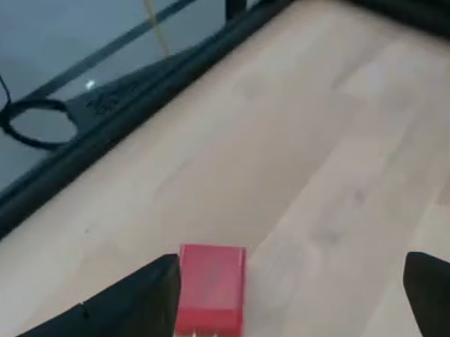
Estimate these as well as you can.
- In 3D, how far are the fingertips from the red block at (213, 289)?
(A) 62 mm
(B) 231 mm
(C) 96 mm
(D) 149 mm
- D
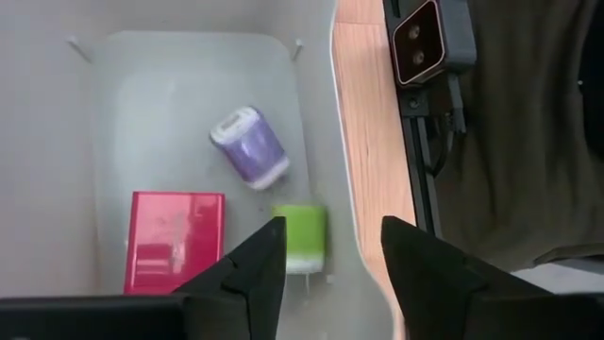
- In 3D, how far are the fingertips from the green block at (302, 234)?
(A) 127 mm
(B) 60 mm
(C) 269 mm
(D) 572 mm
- B
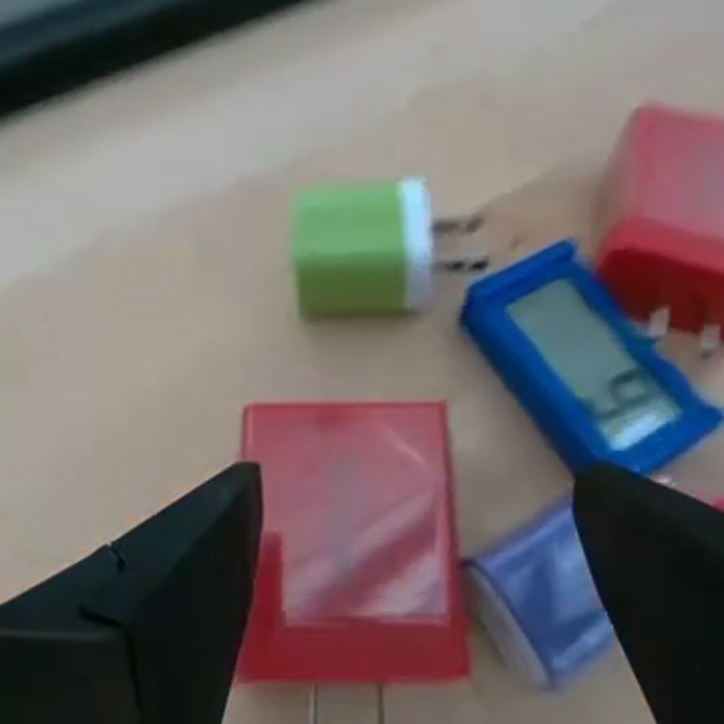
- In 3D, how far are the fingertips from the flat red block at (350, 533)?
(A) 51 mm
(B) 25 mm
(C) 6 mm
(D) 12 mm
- B
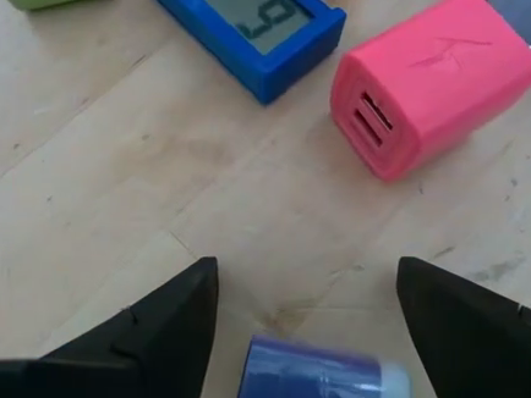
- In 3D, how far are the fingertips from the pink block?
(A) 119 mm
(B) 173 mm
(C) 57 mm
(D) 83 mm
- C
